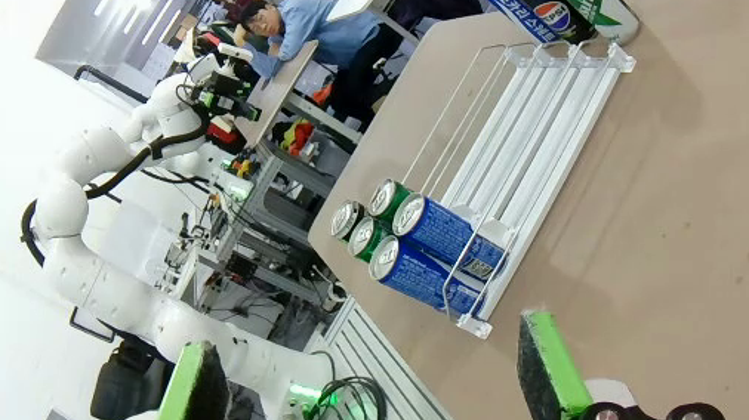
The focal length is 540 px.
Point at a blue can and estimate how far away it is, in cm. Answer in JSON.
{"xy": [424, 222], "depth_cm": 55.8}
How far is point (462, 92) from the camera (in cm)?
94.0
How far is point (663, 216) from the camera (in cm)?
47.3
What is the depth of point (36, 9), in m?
3.44
